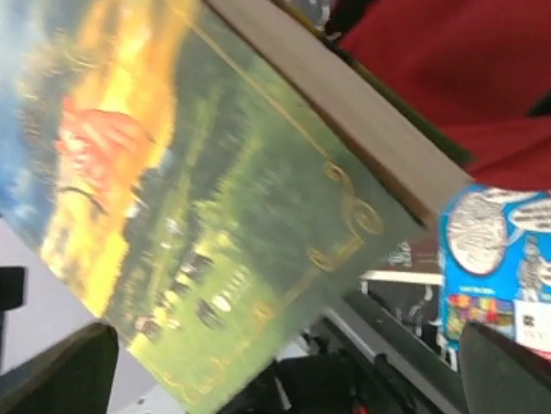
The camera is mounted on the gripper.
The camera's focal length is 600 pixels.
(1) Find the depth of the surface at (51, 152).
Solution: Looks like 196 millimetres.
(2) How far into the scene is the surface at (299, 2), counting from the camera?
Solution: It's 656 millimetres away.
(3) From where this photo was taken, how far away is the surface at (0, 67)?
Solution: It's 184 millimetres away.
(4) closer to camera: the surface at (157, 291) or the surface at (260, 150)?
Solution: The surface at (260, 150) is nearer.
(5) Compare the depth of the surface at (244, 232) and the surface at (92, 373); which is closer to the camera?
Solution: Looks like the surface at (92, 373).
(6) In three-dimensional space, how far apart are the surface at (92, 373) and the surface at (260, 150)?
Solution: I'd say 66 millimetres.
(7) Give me the direct distance from the surface at (244, 232) to the surface at (0, 67).
Solution: ~92 millimetres
